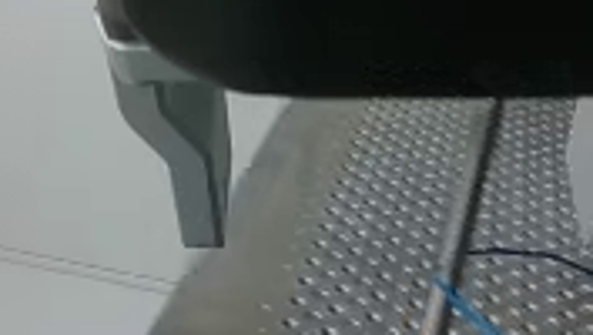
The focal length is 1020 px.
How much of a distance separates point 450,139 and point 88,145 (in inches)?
36.94

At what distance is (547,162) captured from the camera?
0.704 m

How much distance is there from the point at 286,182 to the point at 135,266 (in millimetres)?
1051

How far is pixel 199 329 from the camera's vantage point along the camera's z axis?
0.491 metres

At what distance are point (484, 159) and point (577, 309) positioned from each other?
0.177 metres

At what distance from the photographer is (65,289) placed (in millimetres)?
1647

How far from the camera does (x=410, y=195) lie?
25.08 inches

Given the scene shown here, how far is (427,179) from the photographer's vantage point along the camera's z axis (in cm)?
66.1

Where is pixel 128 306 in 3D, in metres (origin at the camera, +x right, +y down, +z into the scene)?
(-0.266, 0.221, 1.624)

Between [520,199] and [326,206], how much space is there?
0.435 ft

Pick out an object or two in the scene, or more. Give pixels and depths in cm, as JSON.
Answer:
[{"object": "upright post", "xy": [457, 242], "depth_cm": 42.7}]

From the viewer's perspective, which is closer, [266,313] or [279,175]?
[266,313]

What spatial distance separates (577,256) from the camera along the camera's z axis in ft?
1.955

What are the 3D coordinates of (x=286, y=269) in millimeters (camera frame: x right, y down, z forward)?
(-5, 55, 548)

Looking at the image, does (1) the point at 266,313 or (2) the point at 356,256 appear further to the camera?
(2) the point at 356,256

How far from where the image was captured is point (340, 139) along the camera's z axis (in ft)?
2.299

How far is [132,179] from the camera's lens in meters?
1.570

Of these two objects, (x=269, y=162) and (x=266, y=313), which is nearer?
(x=266, y=313)
